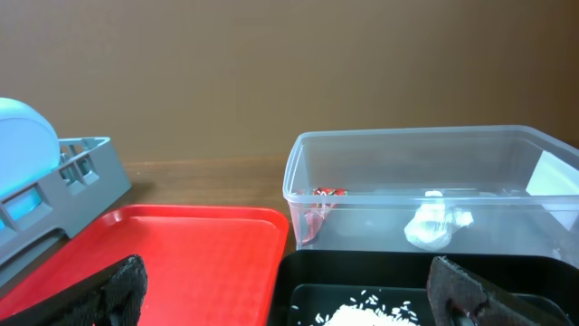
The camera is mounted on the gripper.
Prompt: In this wrist-cam shot, is the black tray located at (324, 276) right of the fingers? Write 1 for yes and 0 for no.
Response: 1

Prompt: what depth is the black tray at
Roughly is fine. Answer in a sentence.
Response: From the viewpoint of this photo, the black tray is 31cm away.

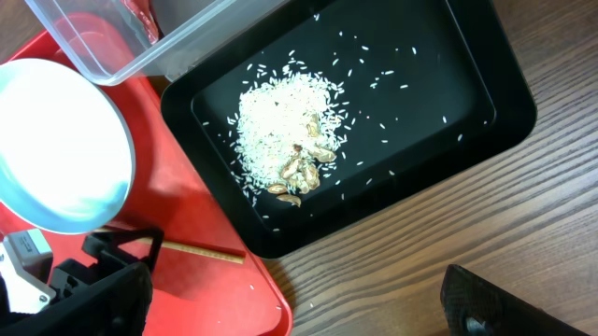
Prompt: In this wrist-cam shot, is the black tray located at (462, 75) right of the fingers? Write 1 for yes and 0 for no.
Response: 1

Prompt: what depth is the black tray at
Roughly is fine. Answer in a sentence.
Response: From the viewpoint of this photo, the black tray is 26cm away.

